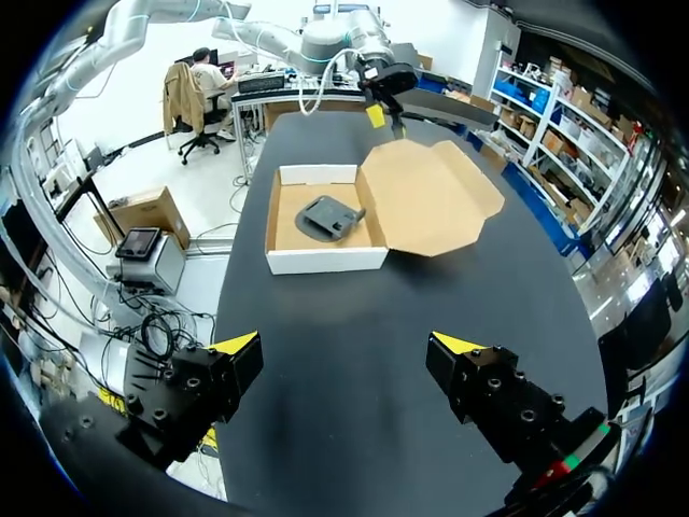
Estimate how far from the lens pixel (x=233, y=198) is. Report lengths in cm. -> Approximately 151.4cm.
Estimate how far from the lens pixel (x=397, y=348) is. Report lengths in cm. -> Approximately 23.3cm.
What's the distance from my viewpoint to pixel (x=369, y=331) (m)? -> Approximately 0.243m.
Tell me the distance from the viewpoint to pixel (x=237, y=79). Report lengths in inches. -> Approximately 39.2in.
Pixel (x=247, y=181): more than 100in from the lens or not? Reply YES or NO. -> NO.
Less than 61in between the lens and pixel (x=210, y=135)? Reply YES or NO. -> NO.
